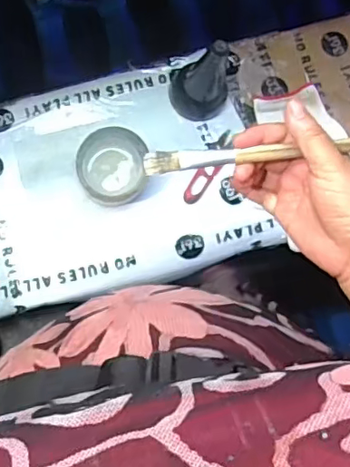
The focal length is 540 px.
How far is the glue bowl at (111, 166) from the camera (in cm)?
62.4
